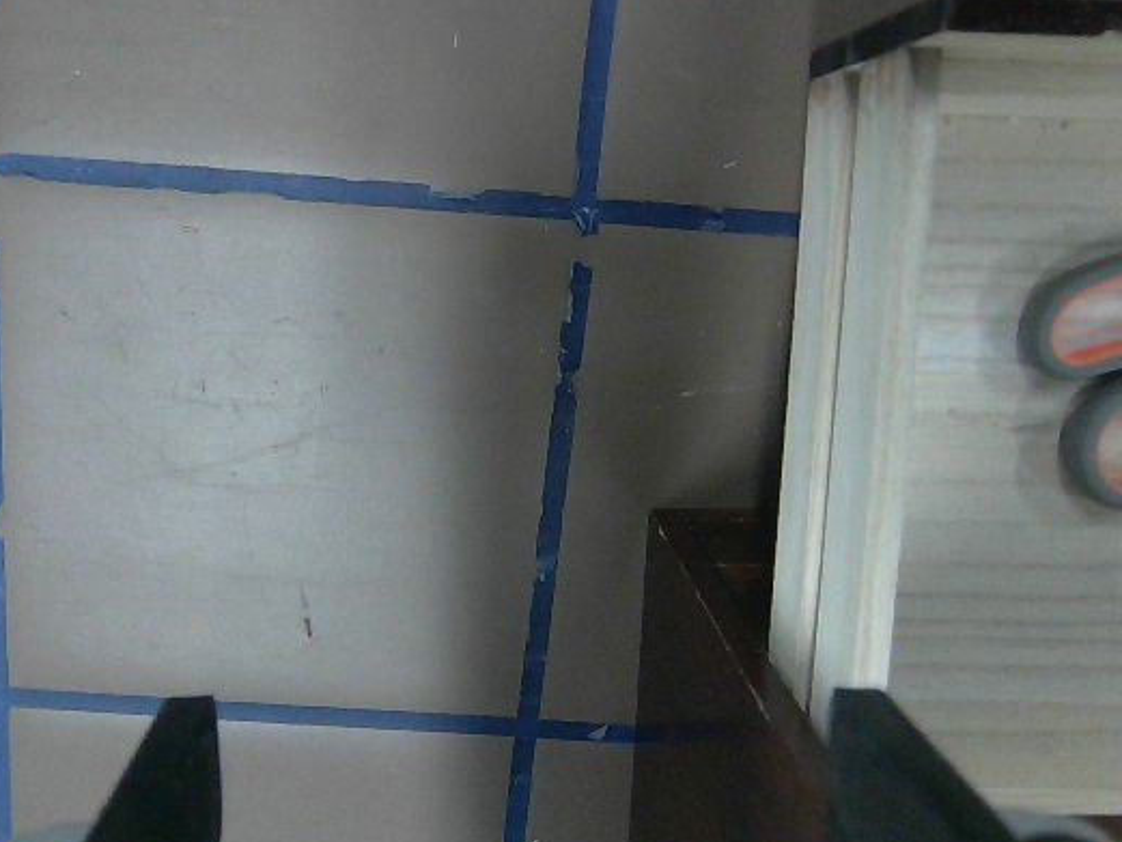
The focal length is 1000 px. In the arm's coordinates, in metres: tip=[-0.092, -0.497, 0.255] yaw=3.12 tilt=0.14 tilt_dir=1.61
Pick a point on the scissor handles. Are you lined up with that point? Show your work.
Scissor handles: at (1090, 317)
Spot straight below the gripper: (463, 344)
Error right in the image ≈ 0.184 m
Error up in the image ≈ 0.033 m
Image right, in the arm's axes = (cos(yaw), sin(yaw)) = (cos(3.12), sin(3.12)) = (-1.000, 0.022)
Image up, in the arm's axes = (-sin(yaw), cos(yaw)) = (-0.022, -1.000)
Move = error right × image right + error up × image up = 0.184 × (-1.000, 0.022) + 0.033 × (-0.022, -1.000) = (-0.185, -0.029) m
New position = tip + move = (-0.092, -0.497) + (-0.185, -0.029) = (-0.277, -0.526) m
Distance to move = √((-0.185)² + (-0.029)²) = 0.187 m
Lined up (within 0.02 m)? 0.187 ≥ 0.02, so no
